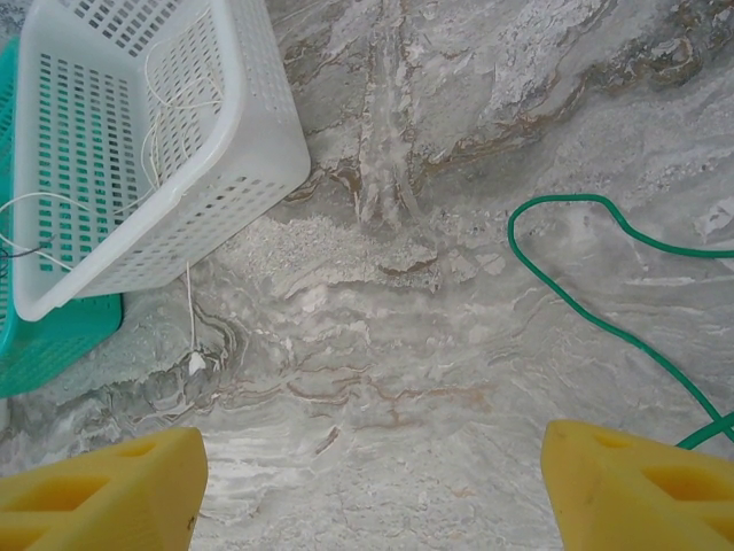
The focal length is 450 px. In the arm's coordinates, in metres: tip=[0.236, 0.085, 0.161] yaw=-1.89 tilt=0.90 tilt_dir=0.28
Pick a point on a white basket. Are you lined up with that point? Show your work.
White basket: pixel (223, 140)
Going straight down, the gripper lands at: (556, 414)
Offset right in the image: about -0.112 m
Offset up in the image: about 0.132 m
Image right, in the arm's axes = (cos(yaw), sin(yaw)) = (cos(-1.89), sin(-1.89)) = (-0.314, -0.949)
Image up, in the arm's axes = (-sin(yaw), cos(yaw)) = (0.949, -0.314)
Move = offset right * image right + offset up * image up = -0.112 * (-0.314, -0.949) + 0.132 * (0.949, -0.314) = (0.160, 0.065) m
Target = tip + move = (0.236, 0.085) + (0.160, 0.065) = (0.396, 0.150) m
Distance to move = sqrt(0.160^2 + 0.065^2) = 0.173 m
Lined up (within 0.02 m)? 0.173 >= 0.02, so no
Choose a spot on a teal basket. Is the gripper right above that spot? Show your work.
Teal basket: pixel (37, 350)
Going straight down, the gripper lands at: (556, 414)
Offset right in the image: about -0.406 m
Offset up in the image: about 0.053 m
Image right, in the arm's axes = (cos(yaw), sin(yaw)) = (cos(-1.89), sin(-1.89)) = (-0.314, -0.949)
Image up, in the arm's axes = (-sin(yaw), cos(yaw)) = (0.949, -0.314)
Move = offset right * image right + offset up * image up = -0.406 * (-0.314, -0.949) + 0.053 * (0.949, -0.314) = (0.178, 0.369) m
Target = tip + move = (0.236, 0.085) + (0.178, 0.369) = (0.414, 0.454) m
Distance to move = sqrt(0.178^2 + 0.369^2) = 0.410 m
Lined up (within 0.02 m)? 0.410 >= 0.02, so no
